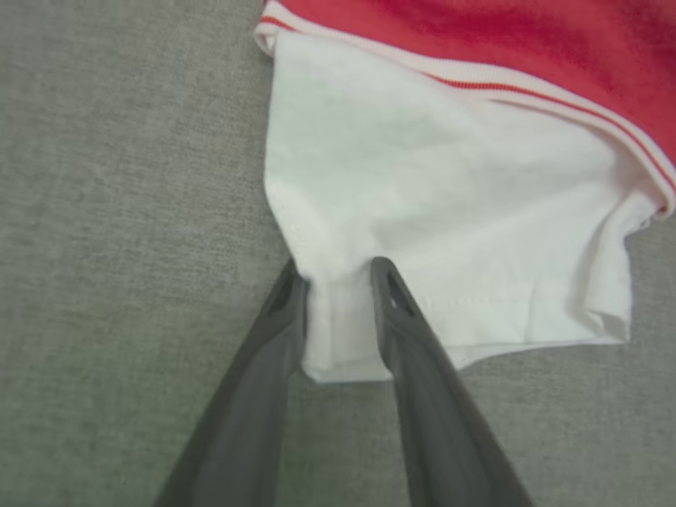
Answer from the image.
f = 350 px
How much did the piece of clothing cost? Can't tell from the photo.
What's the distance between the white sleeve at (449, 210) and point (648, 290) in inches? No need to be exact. 3 inches
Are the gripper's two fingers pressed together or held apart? The two fingers are held apart.
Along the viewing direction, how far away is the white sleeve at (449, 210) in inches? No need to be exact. 4 inches
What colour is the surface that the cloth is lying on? The surface is grey.
